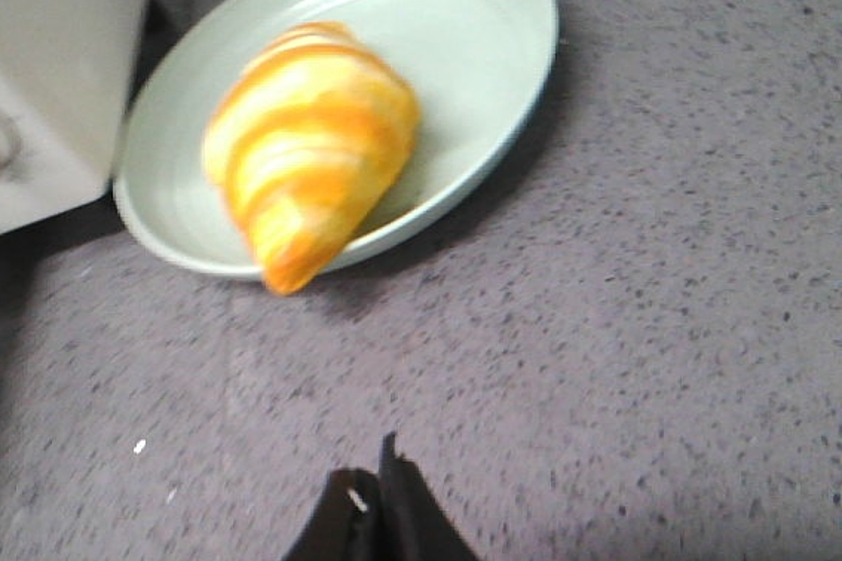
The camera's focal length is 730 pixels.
To be in line with the plate at (x=471, y=43), the fingertips should slide 4.2 cm to the right.
The distance from the camera to the plate at (x=471, y=43) is 31.7 cm.
The lateral and vertical move bringing the gripper in line with the bread at (x=312, y=132) is 2.1 cm to the left and 4.4 cm up.
Along the tool axis, the bread at (x=312, y=132) sits beyond the tool tip by 15.3 cm.
